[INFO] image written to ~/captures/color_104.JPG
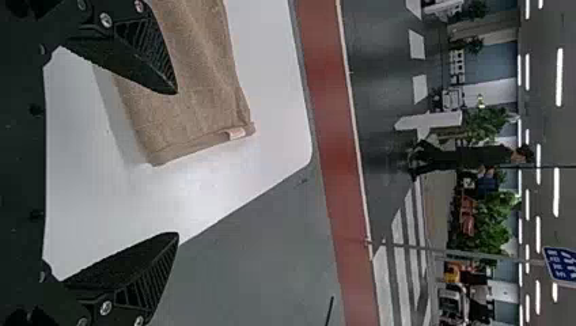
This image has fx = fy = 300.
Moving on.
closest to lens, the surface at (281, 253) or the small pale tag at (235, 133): The small pale tag at (235, 133)
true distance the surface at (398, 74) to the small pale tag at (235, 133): 5.11 m
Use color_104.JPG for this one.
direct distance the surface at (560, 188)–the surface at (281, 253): 7.89 m
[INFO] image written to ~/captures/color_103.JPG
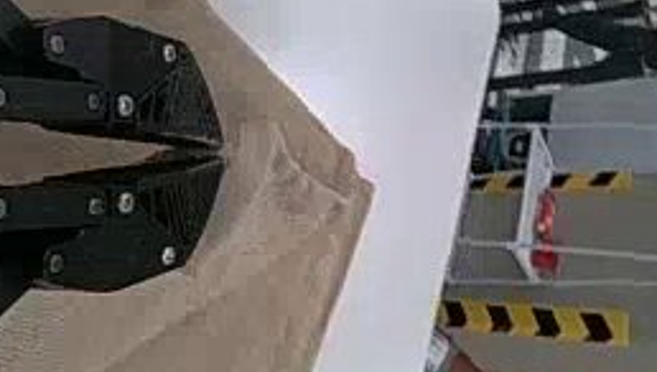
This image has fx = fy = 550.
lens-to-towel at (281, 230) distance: 0.38 m
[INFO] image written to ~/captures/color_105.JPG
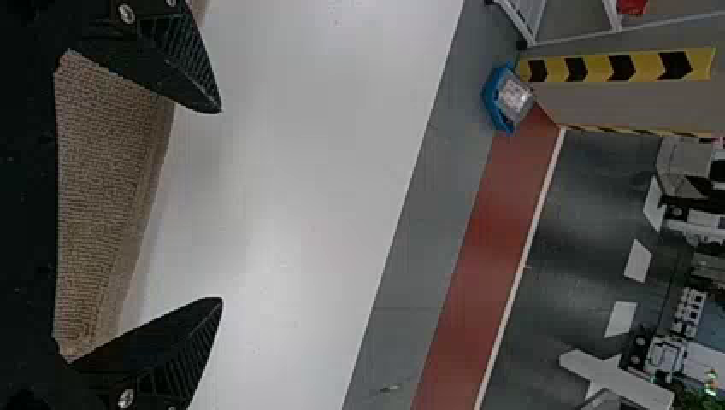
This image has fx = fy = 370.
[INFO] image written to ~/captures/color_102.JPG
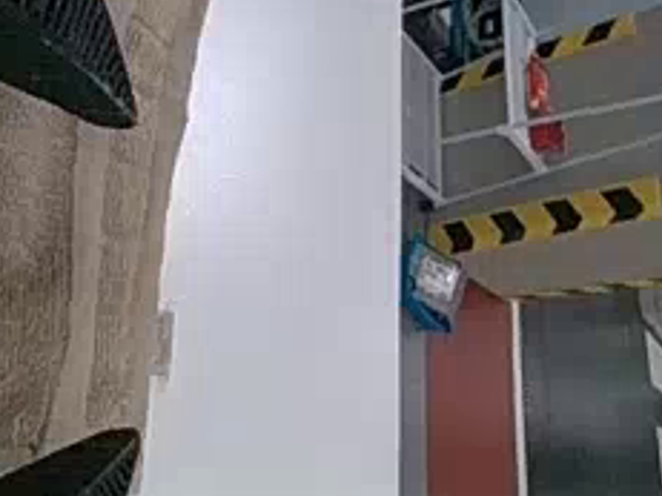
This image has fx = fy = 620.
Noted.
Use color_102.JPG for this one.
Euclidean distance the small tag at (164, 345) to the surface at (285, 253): 0.09 m
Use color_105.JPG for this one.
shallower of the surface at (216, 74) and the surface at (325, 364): The surface at (216, 74)
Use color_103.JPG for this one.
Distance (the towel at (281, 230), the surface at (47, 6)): 0.18 m
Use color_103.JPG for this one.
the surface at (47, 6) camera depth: 0.27 m
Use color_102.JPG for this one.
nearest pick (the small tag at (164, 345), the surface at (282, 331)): The small tag at (164, 345)
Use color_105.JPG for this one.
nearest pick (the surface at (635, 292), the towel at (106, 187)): The towel at (106, 187)
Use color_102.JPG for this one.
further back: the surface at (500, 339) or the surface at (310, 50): The surface at (500, 339)
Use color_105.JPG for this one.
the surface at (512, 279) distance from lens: 2.55 m
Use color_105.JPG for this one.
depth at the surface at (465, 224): 1.98 m
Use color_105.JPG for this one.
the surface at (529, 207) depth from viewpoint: 2.50 m
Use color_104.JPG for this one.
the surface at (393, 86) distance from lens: 4.59 m
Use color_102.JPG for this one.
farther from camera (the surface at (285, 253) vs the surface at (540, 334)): The surface at (540, 334)
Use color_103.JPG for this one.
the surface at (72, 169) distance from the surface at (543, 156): 2.14 m
